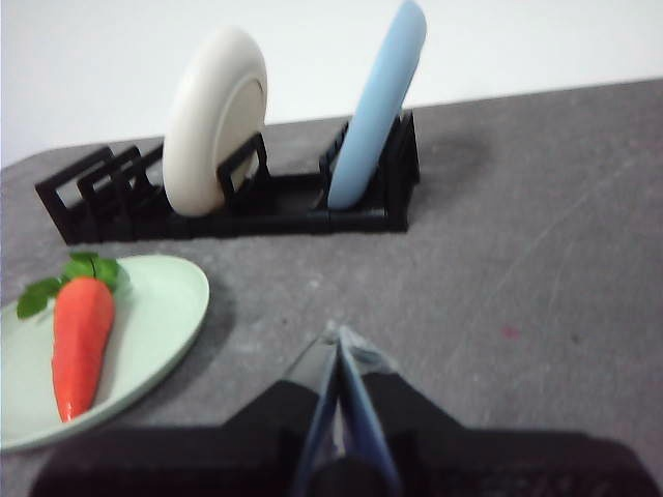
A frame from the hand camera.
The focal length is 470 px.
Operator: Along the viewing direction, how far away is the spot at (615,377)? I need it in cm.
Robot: I'd estimate 25.5 centimetres.
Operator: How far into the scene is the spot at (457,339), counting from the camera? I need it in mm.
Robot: That's 302 millimetres.
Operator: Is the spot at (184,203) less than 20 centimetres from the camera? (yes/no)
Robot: no
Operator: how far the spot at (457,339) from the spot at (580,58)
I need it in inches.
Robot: That's roughly 21.6 inches.
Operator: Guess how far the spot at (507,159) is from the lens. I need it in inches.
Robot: Roughly 20.3 inches.
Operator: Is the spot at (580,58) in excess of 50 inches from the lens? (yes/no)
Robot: no
